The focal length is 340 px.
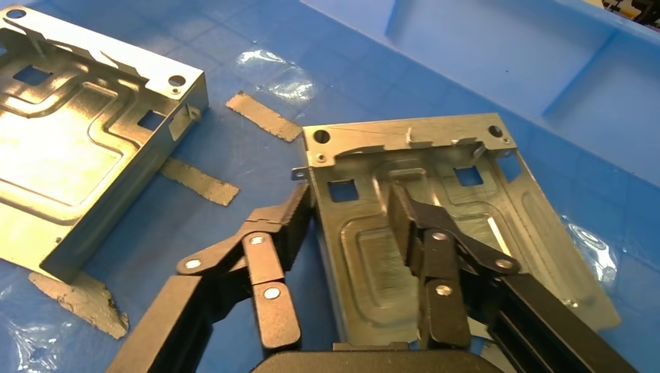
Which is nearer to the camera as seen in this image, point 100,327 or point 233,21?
point 100,327

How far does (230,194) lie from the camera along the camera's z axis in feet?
0.69

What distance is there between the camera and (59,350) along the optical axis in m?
0.16

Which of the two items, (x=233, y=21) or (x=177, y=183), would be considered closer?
(x=177, y=183)

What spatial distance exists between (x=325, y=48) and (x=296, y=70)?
4.1 cm

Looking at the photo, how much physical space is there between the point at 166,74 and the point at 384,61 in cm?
18.1

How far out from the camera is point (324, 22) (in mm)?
315

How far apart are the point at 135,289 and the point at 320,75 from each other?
201 millimetres

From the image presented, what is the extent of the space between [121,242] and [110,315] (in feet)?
0.13

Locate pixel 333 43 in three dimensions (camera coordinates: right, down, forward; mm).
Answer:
(1, -131, 302)

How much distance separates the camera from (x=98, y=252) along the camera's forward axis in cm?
18.2

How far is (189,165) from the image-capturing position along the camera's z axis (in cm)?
21.7

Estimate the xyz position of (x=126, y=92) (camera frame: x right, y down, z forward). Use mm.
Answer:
(-137, -65, 224)

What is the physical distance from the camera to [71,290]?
17.1 centimetres

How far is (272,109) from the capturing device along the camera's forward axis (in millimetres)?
251

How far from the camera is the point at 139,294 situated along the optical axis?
6.85 inches

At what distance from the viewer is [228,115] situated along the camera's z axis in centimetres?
24.2

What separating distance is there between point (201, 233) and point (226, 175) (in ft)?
0.14

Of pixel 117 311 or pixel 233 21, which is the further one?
pixel 233 21

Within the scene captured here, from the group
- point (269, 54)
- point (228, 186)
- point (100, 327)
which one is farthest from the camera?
point (269, 54)

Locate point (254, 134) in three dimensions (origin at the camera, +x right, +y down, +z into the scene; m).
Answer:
(-0.054, -0.039, 0.237)

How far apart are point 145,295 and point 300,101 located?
0.17 metres

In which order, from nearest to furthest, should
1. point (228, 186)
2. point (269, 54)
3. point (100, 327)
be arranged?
point (100, 327)
point (228, 186)
point (269, 54)
